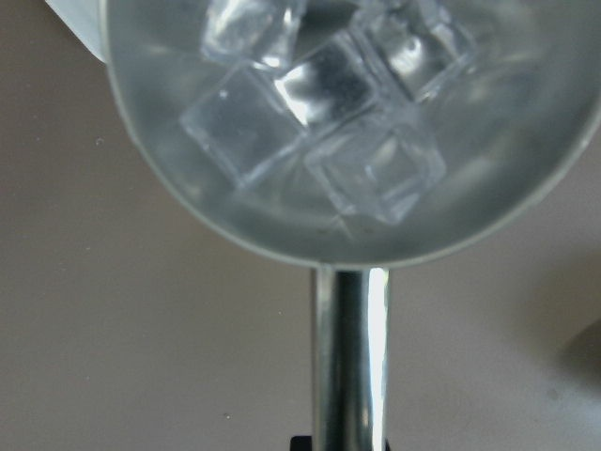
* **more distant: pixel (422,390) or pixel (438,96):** pixel (422,390)
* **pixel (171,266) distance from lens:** 0.310 metres
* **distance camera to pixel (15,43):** 0.265 metres
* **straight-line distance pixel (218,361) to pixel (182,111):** 0.246 metres
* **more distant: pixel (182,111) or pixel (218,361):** pixel (218,361)
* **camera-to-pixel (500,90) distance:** 0.129 metres
